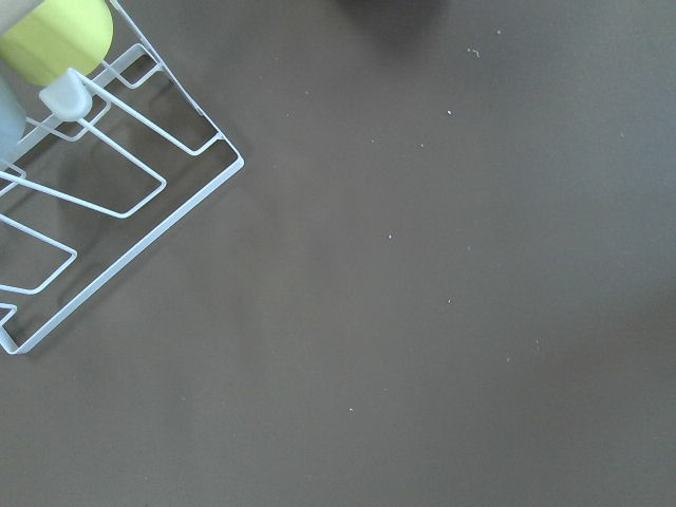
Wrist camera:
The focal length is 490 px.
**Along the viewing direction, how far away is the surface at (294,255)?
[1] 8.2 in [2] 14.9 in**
2

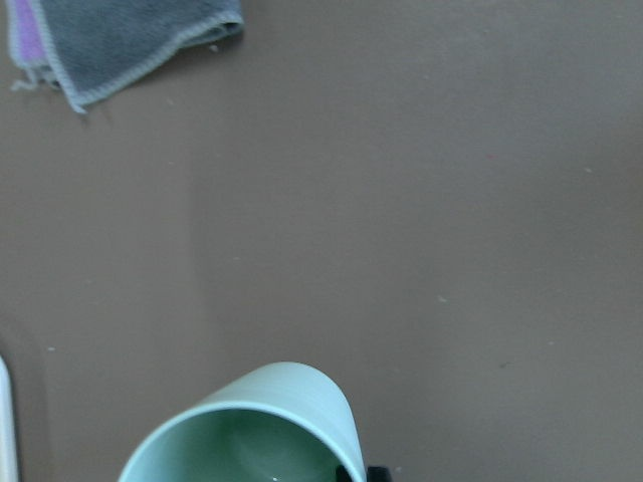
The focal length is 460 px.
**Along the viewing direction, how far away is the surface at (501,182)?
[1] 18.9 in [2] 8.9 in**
2

